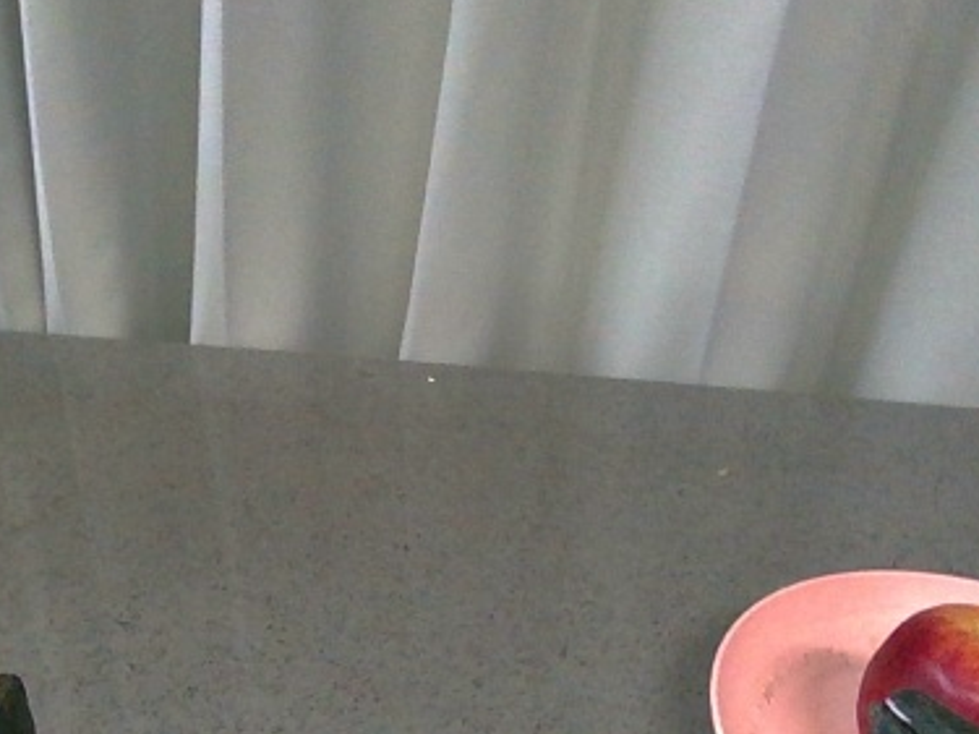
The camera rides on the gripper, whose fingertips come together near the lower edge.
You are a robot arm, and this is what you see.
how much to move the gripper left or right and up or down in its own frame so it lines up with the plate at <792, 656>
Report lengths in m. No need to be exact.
The sideways and vertical offset from the gripper's axis to the plate at <792, 656> is 0.19 m to the right and 0.22 m down.

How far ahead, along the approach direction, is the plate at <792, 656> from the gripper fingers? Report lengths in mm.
For the fingertips to be even with the plate at <792, 656>, the arm must advance 288 mm.

